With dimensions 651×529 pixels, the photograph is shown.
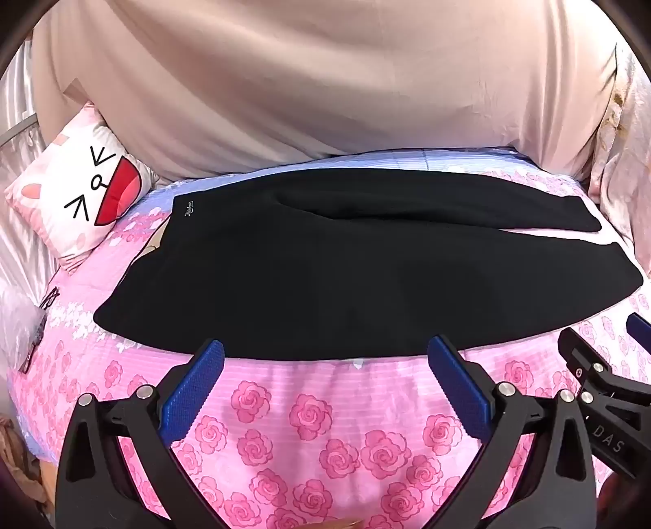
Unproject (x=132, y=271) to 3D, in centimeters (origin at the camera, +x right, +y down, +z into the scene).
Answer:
(-29.1, 1.0, 30.0)

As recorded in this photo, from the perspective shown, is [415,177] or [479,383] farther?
[415,177]

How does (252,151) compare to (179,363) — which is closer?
(179,363)

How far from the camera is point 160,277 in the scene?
0.941 ft

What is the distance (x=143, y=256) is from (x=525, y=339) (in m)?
0.518

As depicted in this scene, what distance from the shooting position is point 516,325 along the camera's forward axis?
19.5 cm

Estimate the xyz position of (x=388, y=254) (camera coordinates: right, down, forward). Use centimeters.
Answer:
(7.3, -1.2, 28.1)

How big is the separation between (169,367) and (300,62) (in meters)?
0.457

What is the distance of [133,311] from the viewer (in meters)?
0.250

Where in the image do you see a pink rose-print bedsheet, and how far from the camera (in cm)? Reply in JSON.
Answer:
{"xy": [309, 431], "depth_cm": 16.4}

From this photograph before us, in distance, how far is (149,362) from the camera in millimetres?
215

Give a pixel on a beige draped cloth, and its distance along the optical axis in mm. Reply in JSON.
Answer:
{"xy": [326, 90], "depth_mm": 344}

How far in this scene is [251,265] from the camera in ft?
0.947

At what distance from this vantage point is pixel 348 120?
403mm

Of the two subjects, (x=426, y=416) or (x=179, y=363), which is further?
(x=179, y=363)

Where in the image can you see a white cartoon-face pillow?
[77, 195]

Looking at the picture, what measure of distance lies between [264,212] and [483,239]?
30.1 cm

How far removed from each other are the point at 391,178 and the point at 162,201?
1.750 ft

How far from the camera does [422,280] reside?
0.827 feet

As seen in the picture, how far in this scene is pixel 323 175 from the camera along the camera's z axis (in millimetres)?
382
